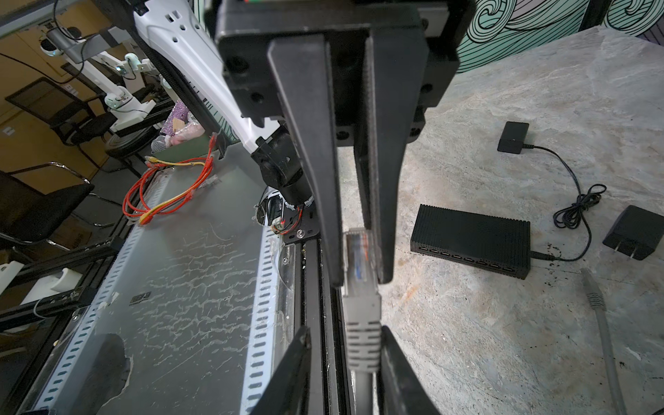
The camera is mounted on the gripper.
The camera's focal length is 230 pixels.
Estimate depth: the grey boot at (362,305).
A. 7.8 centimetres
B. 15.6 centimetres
A. 7.8 centimetres
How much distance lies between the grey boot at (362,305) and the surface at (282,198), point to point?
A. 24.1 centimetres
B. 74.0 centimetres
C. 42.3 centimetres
C. 42.3 centimetres
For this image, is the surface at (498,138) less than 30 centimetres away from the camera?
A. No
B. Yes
A. No
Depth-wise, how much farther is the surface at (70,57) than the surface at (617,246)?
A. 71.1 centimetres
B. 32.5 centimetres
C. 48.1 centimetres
B. 32.5 centimetres
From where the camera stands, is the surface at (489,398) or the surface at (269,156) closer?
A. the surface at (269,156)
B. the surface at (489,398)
B. the surface at (489,398)
